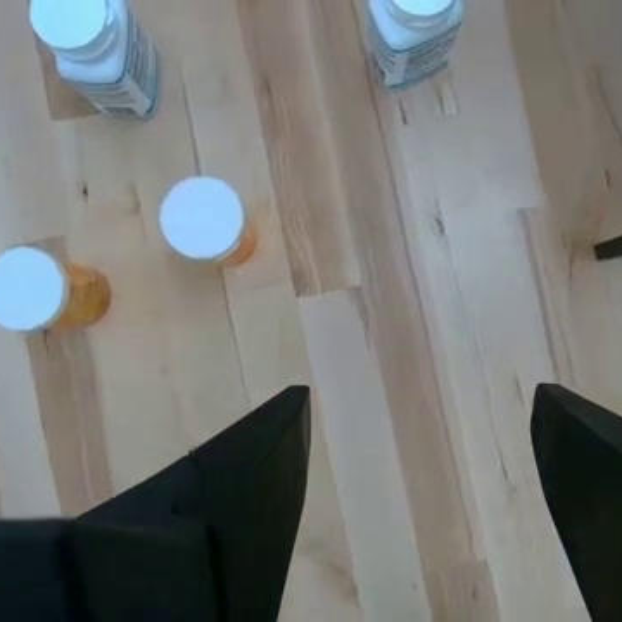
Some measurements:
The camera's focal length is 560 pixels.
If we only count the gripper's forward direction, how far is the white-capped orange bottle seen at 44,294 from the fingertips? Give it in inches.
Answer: 7.3 inches
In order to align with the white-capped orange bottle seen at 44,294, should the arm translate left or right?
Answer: Left
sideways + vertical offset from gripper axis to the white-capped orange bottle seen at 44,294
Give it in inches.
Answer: Left: 7.3 inches, down: 1.5 inches
